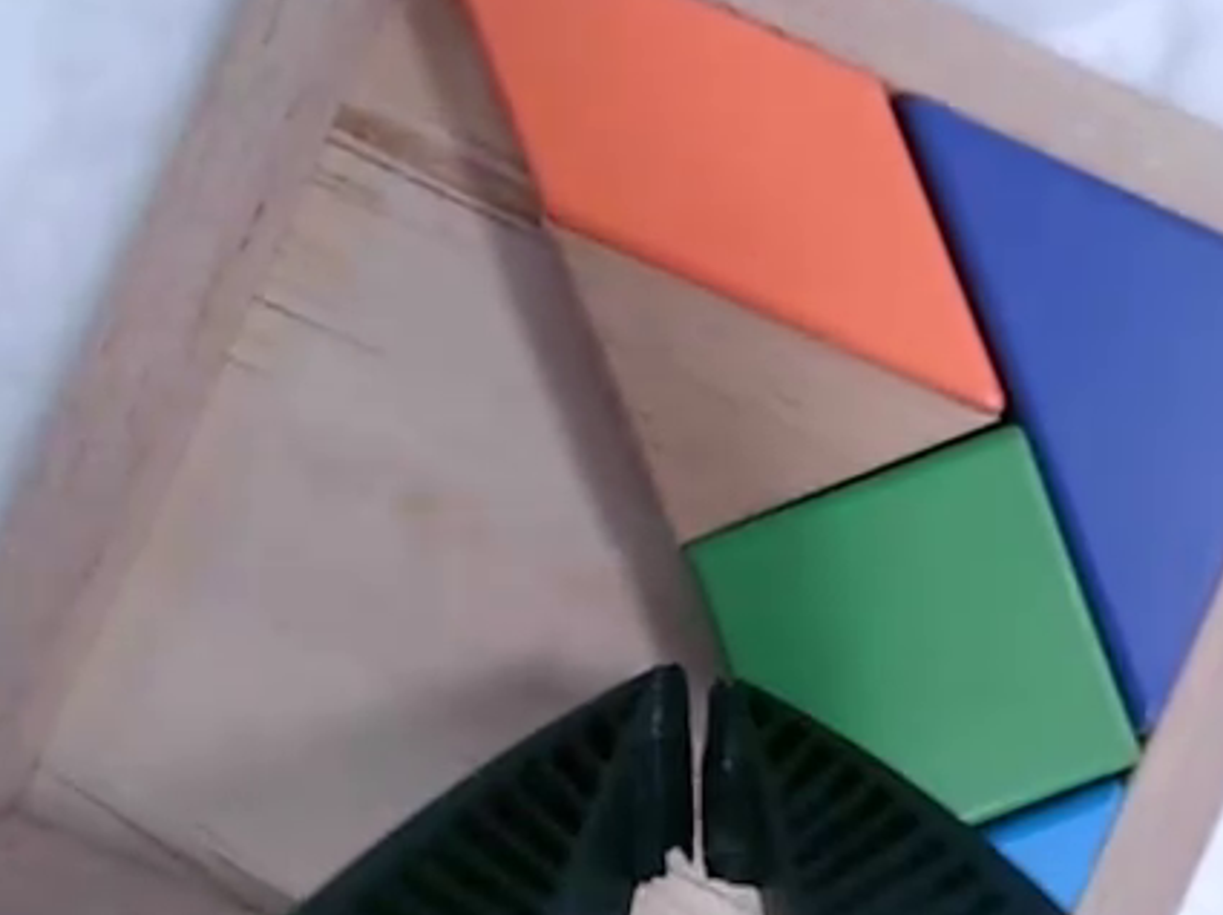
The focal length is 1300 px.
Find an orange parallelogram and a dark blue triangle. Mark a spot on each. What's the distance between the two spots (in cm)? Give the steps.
Orange parallelogram: at (703, 148), depth ≈ 12.7 cm
Dark blue triangle: at (1140, 378), depth ≈ 12.8 cm
Gap in the image plane ≈ 4.8 cm
Depth gap = 12.8 - 12.7 = 0.1 cm
Distance = √(gap in the image plane² + depth gap²) = √(4.8² + 0.1²) = 4.8 cm
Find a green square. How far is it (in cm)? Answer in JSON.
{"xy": [922, 620], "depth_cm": 12.8}
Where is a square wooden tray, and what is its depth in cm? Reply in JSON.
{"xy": [148, 410], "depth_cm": 13.0}
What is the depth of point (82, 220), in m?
0.13
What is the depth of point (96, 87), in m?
0.13
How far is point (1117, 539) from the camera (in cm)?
12.8
